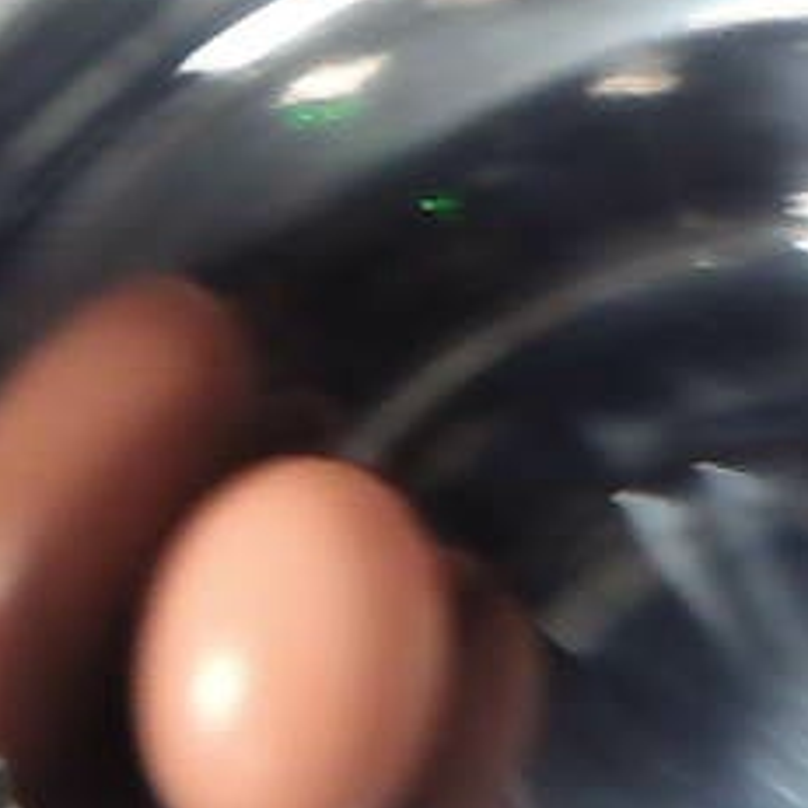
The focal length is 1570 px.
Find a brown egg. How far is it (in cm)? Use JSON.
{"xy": [295, 645], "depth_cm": 21.2}
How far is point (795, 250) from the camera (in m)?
0.23
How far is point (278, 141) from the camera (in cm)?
21.5
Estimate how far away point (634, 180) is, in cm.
22.9
